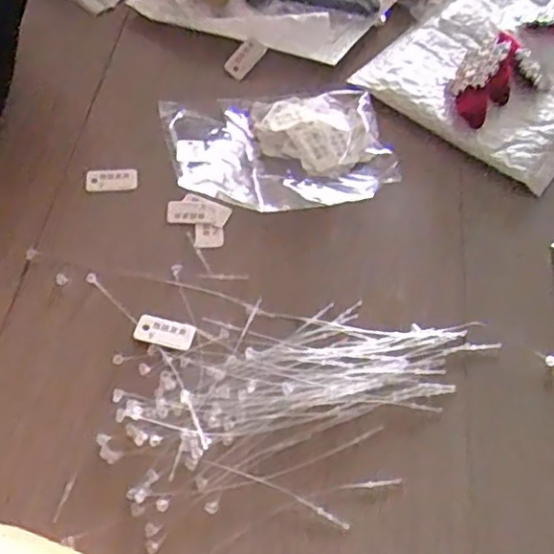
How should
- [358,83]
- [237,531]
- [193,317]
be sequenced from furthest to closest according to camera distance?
[358,83], [193,317], [237,531]

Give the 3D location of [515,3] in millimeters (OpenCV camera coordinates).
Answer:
(158, -182, 425)

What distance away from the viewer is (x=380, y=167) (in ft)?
1.073

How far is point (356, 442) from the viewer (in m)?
0.264

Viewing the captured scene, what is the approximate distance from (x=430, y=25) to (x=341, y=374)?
0.244 metres

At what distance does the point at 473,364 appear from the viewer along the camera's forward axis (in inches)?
11.33

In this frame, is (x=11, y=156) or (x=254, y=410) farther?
(x=11, y=156)

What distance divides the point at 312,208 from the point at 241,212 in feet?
0.113

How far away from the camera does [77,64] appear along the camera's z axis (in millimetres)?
390

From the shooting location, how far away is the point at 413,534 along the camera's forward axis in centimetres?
25.0

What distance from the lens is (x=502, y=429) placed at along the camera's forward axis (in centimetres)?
27.5

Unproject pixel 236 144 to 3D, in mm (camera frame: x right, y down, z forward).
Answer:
(-21, -69, 336)

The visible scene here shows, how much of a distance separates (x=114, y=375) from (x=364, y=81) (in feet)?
0.722

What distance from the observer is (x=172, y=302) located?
0.961 feet

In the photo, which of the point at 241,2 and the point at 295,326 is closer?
the point at 295,326

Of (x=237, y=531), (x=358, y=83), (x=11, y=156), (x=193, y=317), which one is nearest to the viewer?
(x=237, y=531)

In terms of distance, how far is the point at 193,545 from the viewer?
0.794 feet

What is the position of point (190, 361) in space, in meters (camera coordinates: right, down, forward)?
(-0.037, 0.036, 0.278)

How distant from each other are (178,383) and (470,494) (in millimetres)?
128

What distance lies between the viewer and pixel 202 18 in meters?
0.386

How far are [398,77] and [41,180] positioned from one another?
20.5cm

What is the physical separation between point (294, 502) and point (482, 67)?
263 millimetres

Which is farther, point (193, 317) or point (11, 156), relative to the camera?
point (11, 156)
